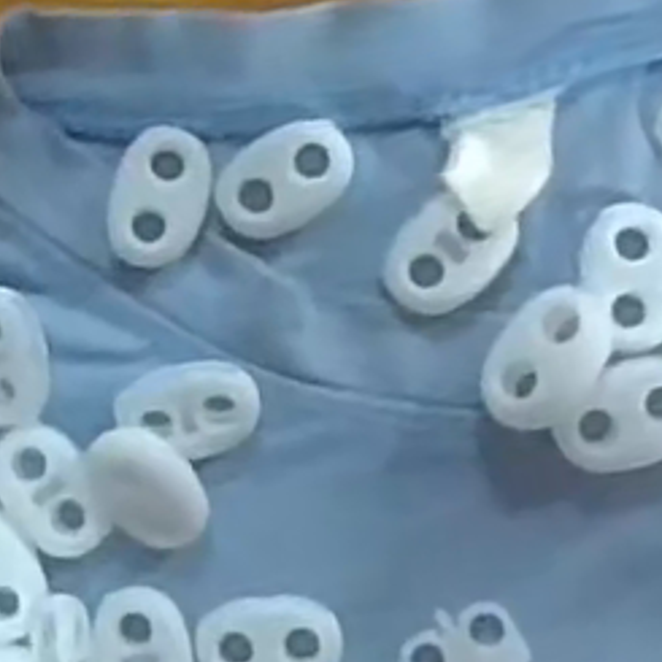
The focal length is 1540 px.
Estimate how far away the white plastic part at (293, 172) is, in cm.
24.0
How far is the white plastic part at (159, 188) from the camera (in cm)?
24.2
